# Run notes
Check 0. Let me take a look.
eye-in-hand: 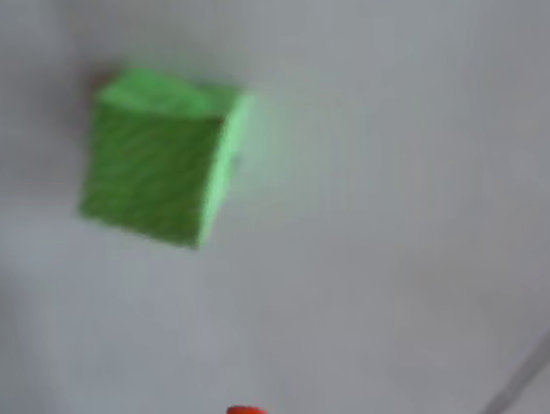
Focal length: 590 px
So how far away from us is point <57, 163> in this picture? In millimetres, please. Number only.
172
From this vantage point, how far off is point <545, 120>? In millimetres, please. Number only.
165
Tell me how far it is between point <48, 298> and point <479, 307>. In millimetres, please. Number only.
133
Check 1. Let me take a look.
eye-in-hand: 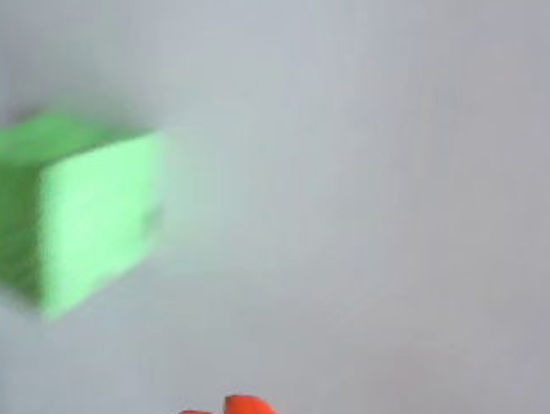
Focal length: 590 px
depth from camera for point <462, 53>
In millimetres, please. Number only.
115
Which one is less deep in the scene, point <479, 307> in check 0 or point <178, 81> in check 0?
point <178, 81> in check 0
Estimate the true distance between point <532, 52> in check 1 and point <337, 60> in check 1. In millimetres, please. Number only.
34
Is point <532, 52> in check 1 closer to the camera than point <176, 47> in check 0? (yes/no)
yes
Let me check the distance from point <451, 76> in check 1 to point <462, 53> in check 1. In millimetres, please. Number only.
4
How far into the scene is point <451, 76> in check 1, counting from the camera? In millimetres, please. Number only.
117
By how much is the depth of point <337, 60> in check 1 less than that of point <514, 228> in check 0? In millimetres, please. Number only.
54
